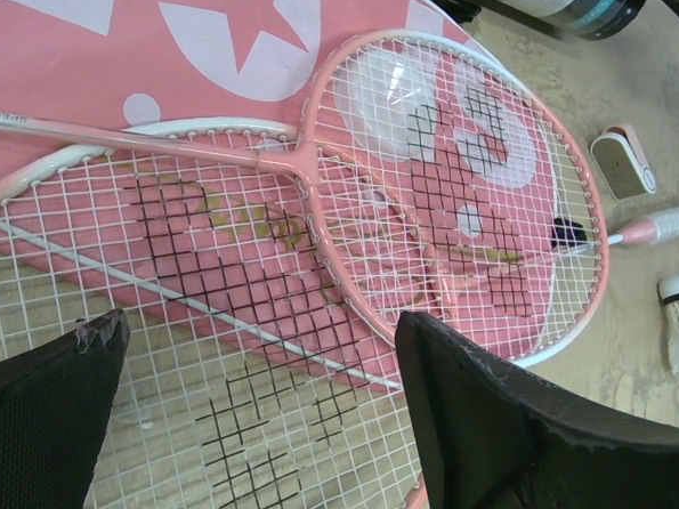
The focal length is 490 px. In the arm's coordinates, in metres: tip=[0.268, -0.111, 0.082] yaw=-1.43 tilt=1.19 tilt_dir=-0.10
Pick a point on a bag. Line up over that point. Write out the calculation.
Bag: at (35, 30)
Going straight down, the gripper lands at: (202, 338)
Offset right in the picture ≈ -0.077 m
Offset up in the picture ≈ 0.112 m
Picture right, in the arm's axes = (cos(yaw), sin(yaw)) = (cos(-1.43), sin(-1.43)) = (0.140, -0.990)
Picture up, in the arm's axes = (-sin(yaw), cos(yaw)) = (0.990, 0.140)
Move = offset right × picture right + offset up × picture up = -0.077 × (0.140, -0.990) + 0.112 × (0.990, 0.140) = (0.100, 0.092) m
Goal = tip + move = (0.268, -0.111) + (0.100, 0.092) = (0.368, -0.019) m
Length of the move = √(0.100² + 0.092²) = 0.136 m
Lined up before the move (within 0.02 m)? 0.136 ≥ 0.02, so no
